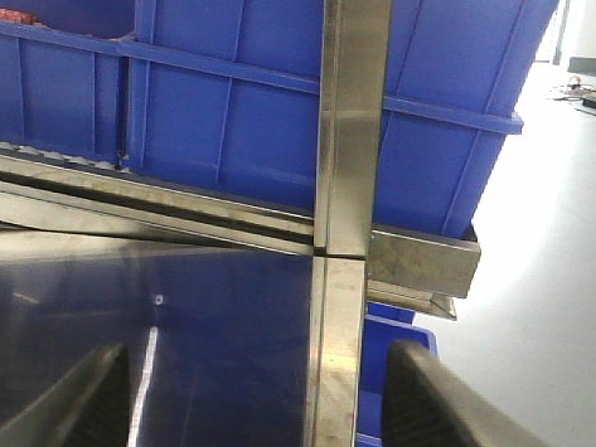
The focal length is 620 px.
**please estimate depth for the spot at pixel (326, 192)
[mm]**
686

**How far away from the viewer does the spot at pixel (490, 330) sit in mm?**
1959

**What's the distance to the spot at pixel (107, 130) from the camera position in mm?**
830

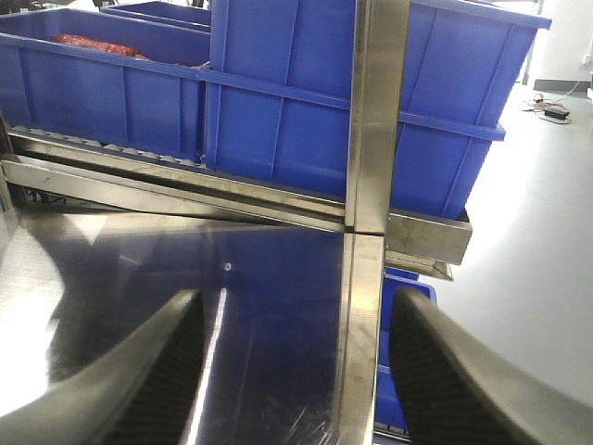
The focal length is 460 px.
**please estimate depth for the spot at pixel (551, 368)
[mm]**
1492

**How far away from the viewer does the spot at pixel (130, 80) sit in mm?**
785

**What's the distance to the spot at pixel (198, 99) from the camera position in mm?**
787

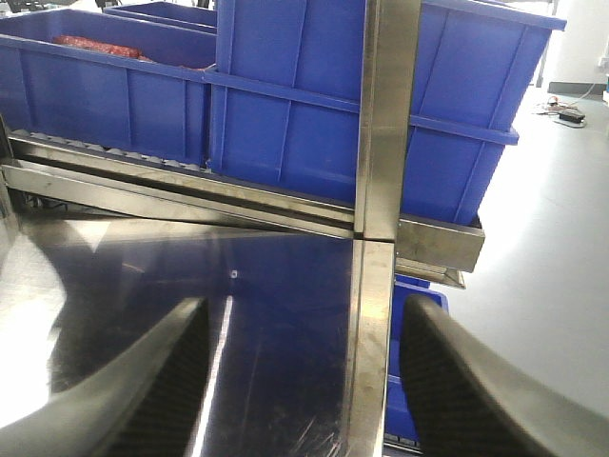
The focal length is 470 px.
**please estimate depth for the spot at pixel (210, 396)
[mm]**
434

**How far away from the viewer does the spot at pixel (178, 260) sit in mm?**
637

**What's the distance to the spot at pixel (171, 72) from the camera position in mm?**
750

